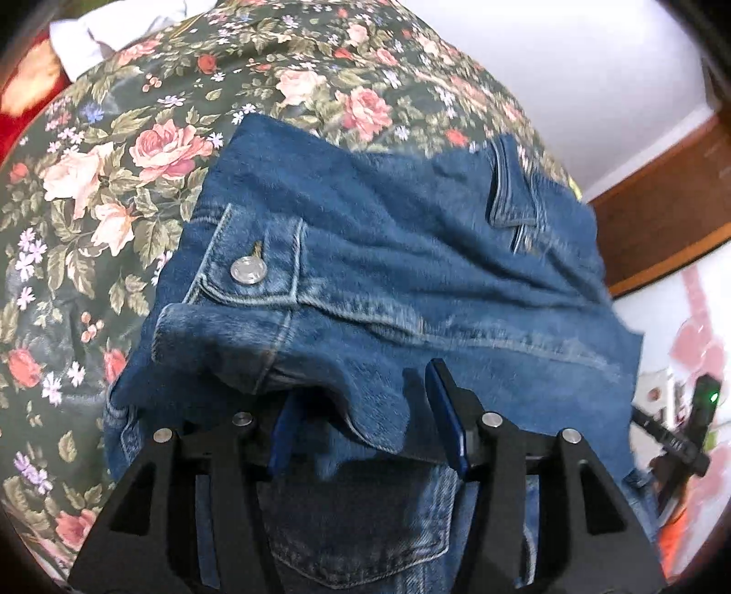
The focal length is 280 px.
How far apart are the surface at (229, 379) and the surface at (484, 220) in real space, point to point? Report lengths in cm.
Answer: 21.8 centimetres
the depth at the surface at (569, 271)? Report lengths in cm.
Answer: 22.8 centimetres
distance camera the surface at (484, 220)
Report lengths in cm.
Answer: 21.8 centimetres
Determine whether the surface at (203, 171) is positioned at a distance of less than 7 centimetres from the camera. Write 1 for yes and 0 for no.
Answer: 0
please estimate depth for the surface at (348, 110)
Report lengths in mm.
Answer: 210 millimetres
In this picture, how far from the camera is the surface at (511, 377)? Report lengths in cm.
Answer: 14.9 centimetres
